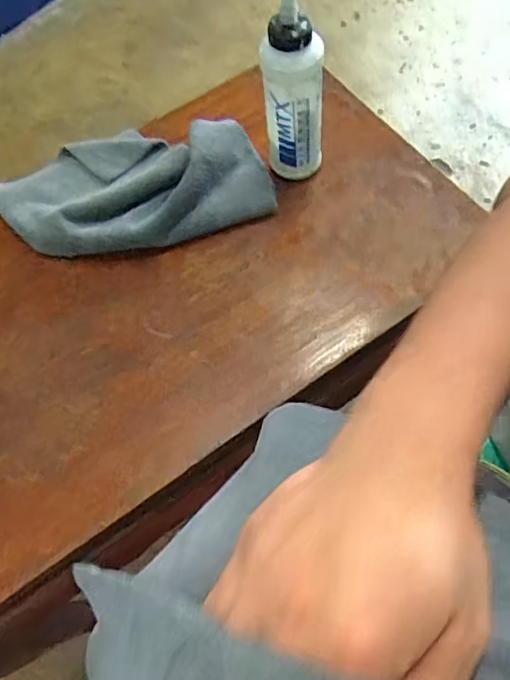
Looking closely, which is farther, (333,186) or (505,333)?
(333,186)

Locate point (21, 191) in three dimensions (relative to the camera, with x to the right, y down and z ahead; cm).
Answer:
(-26.5, -16.8, 65.4)

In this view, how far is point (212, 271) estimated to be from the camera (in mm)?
595

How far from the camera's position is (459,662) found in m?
0.183

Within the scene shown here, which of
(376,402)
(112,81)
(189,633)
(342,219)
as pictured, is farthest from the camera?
(112,81)

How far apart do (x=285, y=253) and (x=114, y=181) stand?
0.207 meters

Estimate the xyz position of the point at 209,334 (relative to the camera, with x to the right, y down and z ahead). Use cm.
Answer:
(-4.5, -0.5, 56.3)

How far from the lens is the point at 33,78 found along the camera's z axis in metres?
1.449

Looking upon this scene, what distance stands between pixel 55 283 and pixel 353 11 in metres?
1.223

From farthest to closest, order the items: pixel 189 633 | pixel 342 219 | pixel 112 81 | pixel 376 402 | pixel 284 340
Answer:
1. pixel 112 81
2. pixel 342 219
3. pixel 284 340
4. pixel 376 402
5. pixel 189 633

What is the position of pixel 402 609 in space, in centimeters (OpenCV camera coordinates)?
(5.1, 9.4, 18.5)

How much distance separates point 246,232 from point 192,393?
7.33 inches

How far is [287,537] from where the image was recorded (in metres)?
0.214

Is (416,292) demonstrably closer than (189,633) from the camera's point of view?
No

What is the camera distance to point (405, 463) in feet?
0.711

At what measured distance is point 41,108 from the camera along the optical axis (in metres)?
1.422

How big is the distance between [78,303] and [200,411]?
185 mm

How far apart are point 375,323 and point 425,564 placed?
14.76 inches

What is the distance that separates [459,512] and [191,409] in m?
0.359

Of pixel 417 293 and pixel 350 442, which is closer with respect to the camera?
pixel 350 442

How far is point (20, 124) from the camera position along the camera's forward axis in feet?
4.658

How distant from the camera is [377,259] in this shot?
0.583 metres

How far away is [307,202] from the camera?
62.4 cm
